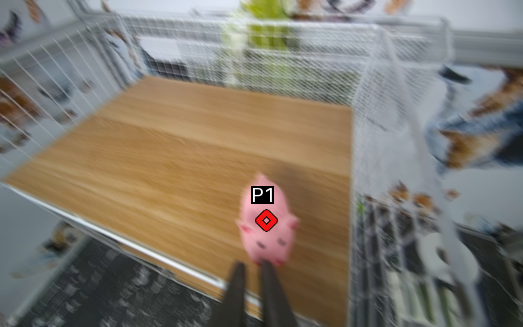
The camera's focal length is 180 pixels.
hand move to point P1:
right by 6 mm, up by 22 mm, forward by 10 mm
